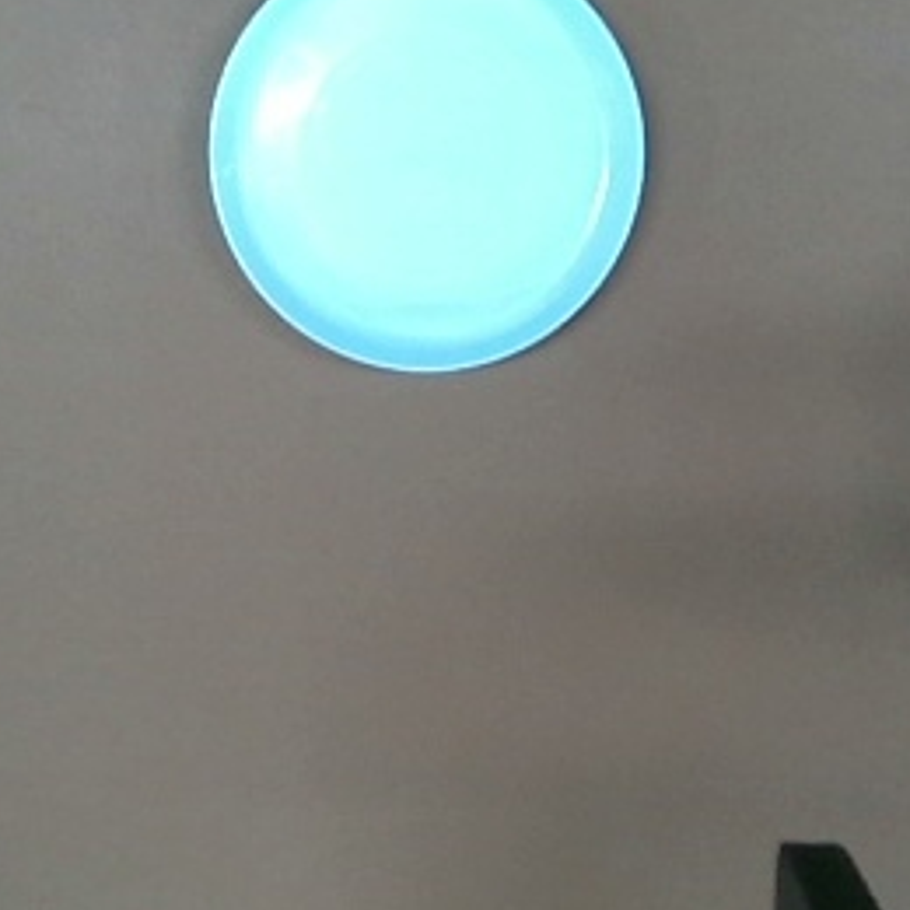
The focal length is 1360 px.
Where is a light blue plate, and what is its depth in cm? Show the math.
Position in the image: (428, 110)
Opposite edges: (211, 150), (642, 150)
Size in the image = 642 - 211 = 431 px
Real size: about 18.6 cm
Distance from the camera = focal length * real size / size in the image = 1360 * 18.6 / 431 = 58.7 cm
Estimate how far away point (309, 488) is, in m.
0.625
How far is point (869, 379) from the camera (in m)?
0.619
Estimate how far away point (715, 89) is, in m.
0.597
